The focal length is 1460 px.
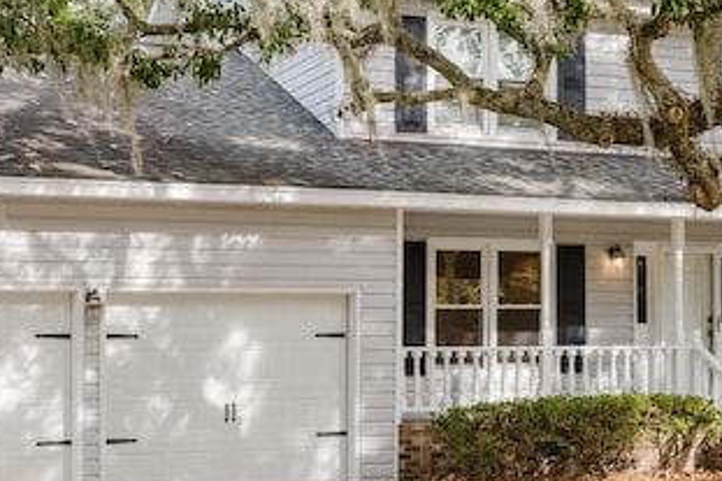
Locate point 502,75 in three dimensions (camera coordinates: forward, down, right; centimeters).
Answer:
(1581, -179, 154)

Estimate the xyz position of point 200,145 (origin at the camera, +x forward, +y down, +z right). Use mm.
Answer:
(14052, -919, -1544)

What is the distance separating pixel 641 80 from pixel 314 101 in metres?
4.87

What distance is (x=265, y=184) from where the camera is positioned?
13045 mm

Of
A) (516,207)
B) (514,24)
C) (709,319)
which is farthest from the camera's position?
(709,319)

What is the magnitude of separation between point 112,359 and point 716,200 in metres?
5.41

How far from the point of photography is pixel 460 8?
1170 centimetres

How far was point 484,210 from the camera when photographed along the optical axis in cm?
1395

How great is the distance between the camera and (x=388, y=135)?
15404mm

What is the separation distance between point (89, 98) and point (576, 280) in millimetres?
5557

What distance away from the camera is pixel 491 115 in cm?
1588

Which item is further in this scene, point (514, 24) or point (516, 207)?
point (516, 207)

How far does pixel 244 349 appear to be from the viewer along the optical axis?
13.6 metres

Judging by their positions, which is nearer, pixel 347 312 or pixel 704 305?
pixel 347 312

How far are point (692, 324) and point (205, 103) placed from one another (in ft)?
19.8

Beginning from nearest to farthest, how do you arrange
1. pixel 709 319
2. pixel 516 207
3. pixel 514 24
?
pixel 514 24, pixel 516 207, pixel 709 319

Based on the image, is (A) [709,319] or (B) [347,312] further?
(A) [709,319]

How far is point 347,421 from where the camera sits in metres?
13.9

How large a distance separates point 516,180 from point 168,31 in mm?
3936

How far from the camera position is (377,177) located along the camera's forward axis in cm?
1388

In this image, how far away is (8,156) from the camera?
12.7 m

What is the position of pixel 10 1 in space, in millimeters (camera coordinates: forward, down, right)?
(11889, -1956, -2867)

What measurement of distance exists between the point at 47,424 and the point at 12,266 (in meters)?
1.43
